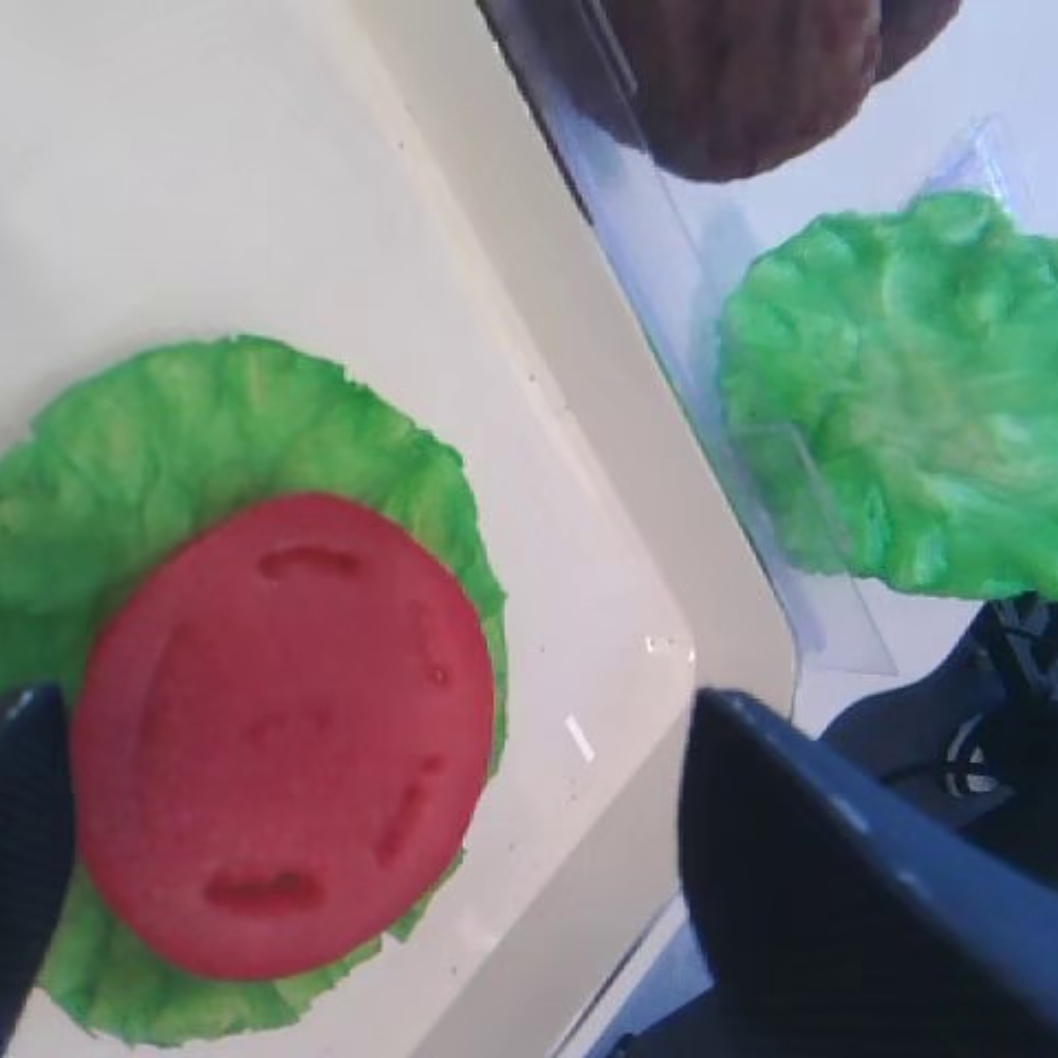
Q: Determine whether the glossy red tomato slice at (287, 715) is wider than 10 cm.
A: No
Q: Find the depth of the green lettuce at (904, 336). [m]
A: 0.260 m
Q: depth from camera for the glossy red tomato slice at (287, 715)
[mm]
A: 174 mm
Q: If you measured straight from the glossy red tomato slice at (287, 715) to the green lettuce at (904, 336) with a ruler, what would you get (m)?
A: 0.180 m
